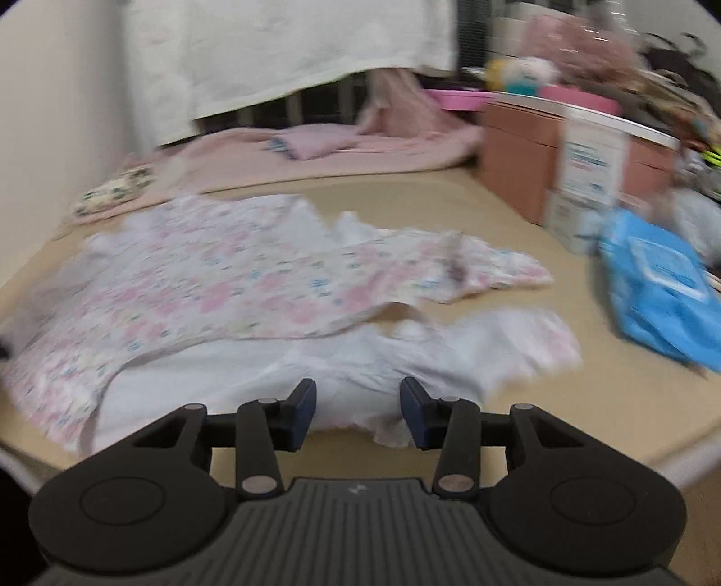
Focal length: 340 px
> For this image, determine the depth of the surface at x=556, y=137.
27.4 centimetres
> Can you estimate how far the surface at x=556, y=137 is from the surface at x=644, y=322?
21.0 centimetres
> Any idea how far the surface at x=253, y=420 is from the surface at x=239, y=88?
82.7 centimetres
